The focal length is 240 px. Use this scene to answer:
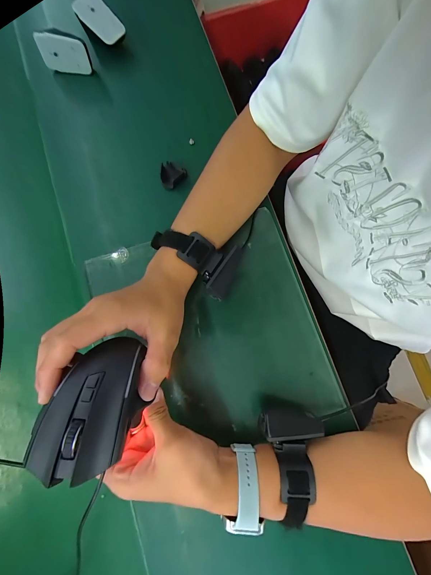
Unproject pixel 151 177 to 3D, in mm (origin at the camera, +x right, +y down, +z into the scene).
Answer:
(-122, -211, 463)

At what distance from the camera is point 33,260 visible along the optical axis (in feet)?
1.306

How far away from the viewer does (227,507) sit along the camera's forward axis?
0.742 ft

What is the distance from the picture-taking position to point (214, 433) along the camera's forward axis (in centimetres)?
30.6

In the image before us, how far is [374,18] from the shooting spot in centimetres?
17.3

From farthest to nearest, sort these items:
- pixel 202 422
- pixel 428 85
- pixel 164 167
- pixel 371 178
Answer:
1. pixel 164 167
2. pixel 202 422
3. pixel 371 178
4. pixel 428 85

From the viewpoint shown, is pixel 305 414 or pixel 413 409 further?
pixel 413 409

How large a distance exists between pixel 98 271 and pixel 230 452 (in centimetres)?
28.2

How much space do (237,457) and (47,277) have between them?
1.188 ft

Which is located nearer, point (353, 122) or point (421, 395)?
point (353, 122)

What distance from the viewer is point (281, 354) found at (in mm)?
349

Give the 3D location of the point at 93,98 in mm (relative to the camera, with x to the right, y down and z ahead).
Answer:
(-192, -298, 383)

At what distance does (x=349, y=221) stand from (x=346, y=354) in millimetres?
281

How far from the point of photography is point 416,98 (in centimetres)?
17.7

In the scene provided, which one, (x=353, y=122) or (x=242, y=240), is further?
(x=242, y=240)

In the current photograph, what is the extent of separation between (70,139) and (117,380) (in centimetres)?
40.2

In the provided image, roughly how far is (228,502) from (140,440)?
0.103 meters

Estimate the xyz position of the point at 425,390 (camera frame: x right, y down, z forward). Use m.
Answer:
(0.890, 0.436, 0.995)

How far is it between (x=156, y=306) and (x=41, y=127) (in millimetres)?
386

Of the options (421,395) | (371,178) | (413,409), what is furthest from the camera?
(421,395)

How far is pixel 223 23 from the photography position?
57.8 centimetres

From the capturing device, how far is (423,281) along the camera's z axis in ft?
0.739

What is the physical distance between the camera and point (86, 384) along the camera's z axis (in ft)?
0.570
